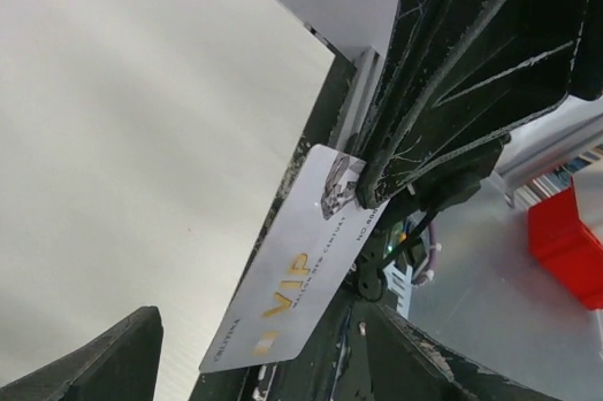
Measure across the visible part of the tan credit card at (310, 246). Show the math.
Real size ≈ 8.3 cm
Edge pixels: (248, 366), (357, 159)
Size in the image = √((357 − 248)² + (366 − 159)²) = 234 px
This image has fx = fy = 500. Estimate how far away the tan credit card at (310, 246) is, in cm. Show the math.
Depth = focal length × real size / size in the image = 500 × 8.3 / 234 = 17.7 cm
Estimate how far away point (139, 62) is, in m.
0.412
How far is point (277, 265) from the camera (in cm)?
16.4
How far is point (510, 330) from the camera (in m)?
0.575
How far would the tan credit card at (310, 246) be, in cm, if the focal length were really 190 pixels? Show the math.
Depth = focal length × real size / size in the image = 190 × 8.3 / 234 = 6.7 cm
